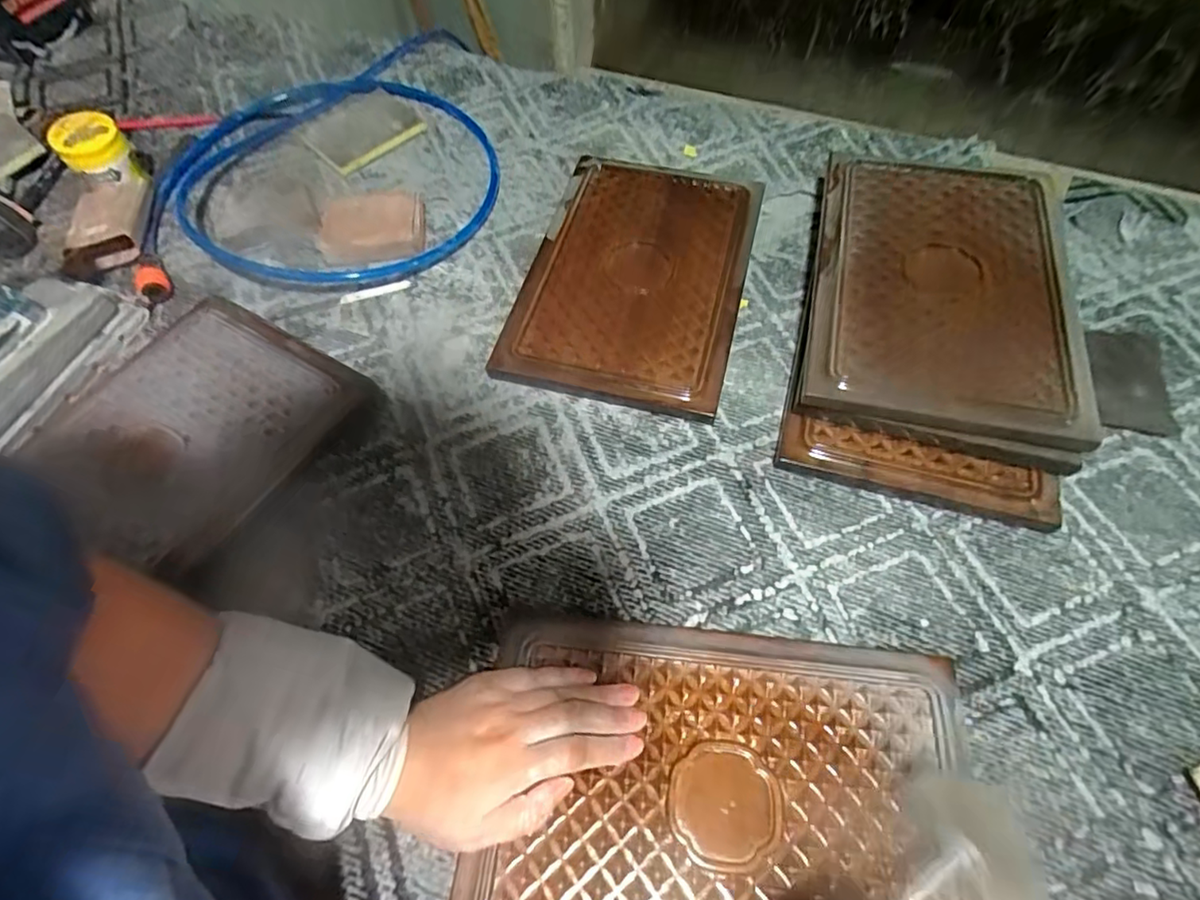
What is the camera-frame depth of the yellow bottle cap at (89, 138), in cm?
65.3
